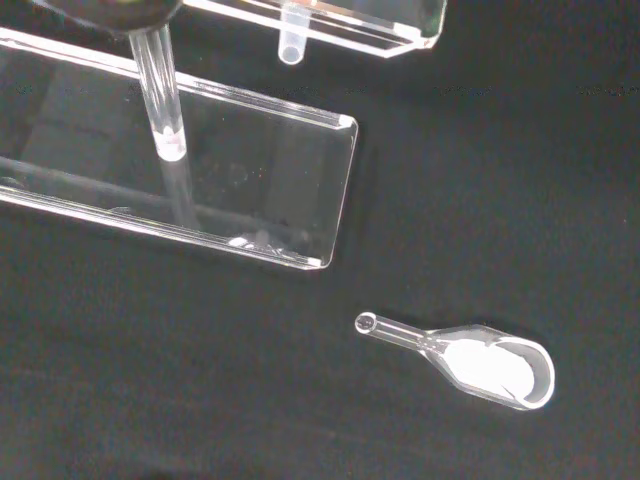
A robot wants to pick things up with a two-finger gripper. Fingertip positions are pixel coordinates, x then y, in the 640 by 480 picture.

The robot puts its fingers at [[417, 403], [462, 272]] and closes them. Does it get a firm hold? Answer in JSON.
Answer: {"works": false, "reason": "slips"}

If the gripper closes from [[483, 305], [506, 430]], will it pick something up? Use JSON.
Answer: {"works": true}

